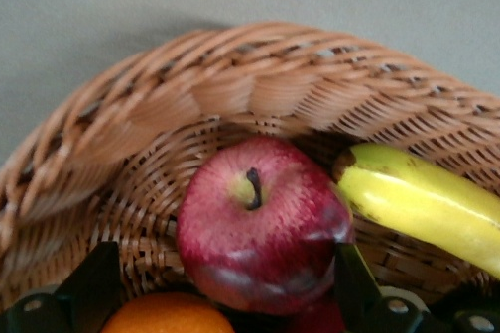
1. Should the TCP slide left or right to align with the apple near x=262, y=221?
right
